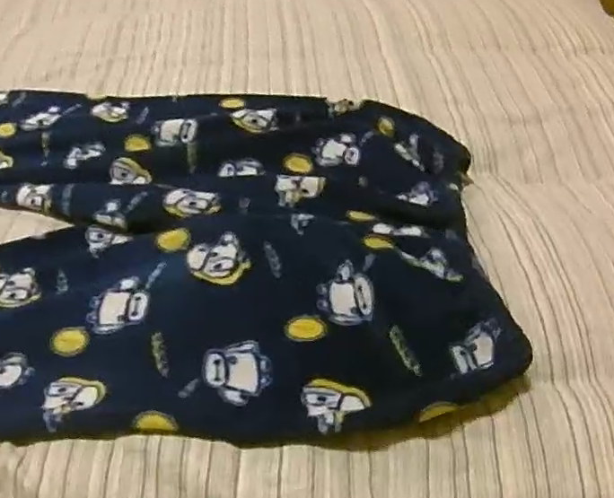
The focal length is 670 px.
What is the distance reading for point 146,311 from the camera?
52.1 cm

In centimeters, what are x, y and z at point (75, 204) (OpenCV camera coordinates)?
(-22.9, -5.0, 64.5)

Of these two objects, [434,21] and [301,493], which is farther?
[434,21]

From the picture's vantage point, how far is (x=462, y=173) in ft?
2.303

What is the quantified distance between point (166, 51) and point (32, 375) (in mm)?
632

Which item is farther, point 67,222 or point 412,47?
point 412,47

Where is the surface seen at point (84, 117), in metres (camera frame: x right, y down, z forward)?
(-0.270, -0.172, 0.796)

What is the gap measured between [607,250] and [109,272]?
0.468 m

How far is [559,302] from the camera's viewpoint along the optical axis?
55.0 cm

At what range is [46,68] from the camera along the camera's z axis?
0.962 metres

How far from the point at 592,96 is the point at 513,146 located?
0.639ft

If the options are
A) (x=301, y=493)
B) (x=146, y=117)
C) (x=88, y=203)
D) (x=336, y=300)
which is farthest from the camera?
(x=146, y=117)

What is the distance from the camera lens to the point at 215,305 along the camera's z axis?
1.721ft

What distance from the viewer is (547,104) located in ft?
2.680

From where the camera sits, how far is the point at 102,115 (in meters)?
0.804

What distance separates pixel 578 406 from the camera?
0.468 meters

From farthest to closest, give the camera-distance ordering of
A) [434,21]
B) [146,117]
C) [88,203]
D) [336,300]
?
1. [434,21]
2. [146,117]
3. [88,203]
4. [336,300]

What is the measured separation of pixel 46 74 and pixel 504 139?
25.91 inches

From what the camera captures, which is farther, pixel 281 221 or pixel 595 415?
pixel 281 221

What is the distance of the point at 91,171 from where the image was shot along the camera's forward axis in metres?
0.719

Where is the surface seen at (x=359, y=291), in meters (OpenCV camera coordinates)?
(0.041, 0.032, 0.526)

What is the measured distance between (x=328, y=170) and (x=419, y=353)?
0.281 meters

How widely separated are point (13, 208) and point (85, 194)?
110mm
